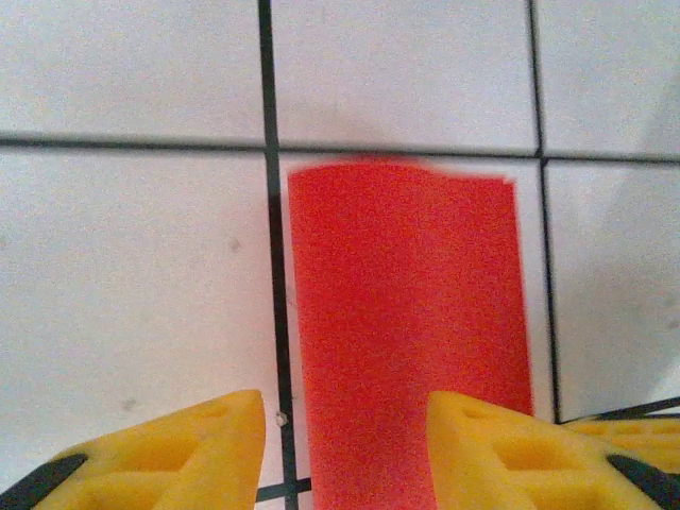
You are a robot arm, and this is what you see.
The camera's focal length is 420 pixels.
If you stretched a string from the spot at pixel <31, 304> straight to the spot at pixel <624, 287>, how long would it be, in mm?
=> Close to 201mm.
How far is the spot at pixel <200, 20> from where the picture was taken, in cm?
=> 12cm or so.
